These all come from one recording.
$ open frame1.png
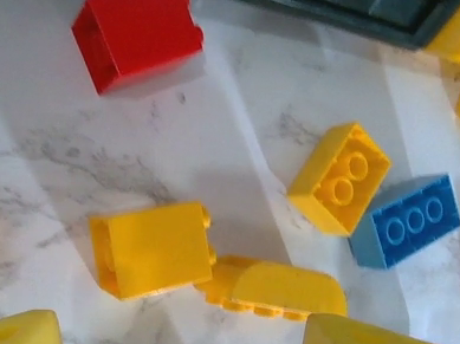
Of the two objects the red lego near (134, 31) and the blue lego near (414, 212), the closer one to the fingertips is the red lego.
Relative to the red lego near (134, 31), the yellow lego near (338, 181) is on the right in the image.
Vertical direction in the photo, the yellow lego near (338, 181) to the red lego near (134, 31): up.
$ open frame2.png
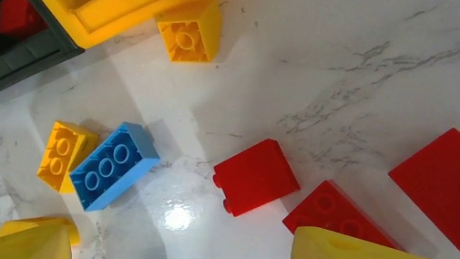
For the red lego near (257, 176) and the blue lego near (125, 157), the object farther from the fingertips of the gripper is the blue lego.
